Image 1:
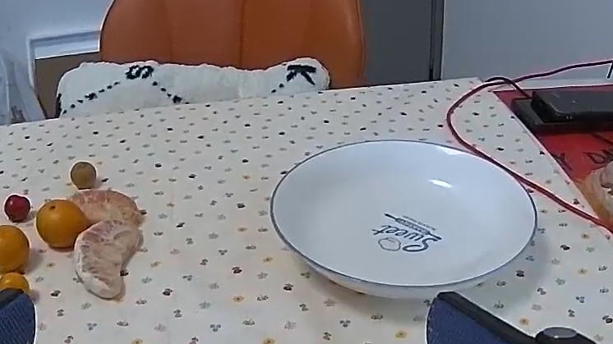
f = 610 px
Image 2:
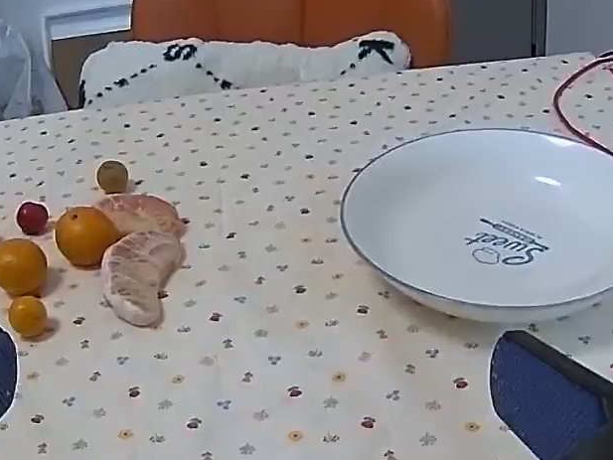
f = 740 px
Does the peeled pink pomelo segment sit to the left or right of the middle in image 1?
Left.

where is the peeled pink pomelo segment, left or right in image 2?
Left.

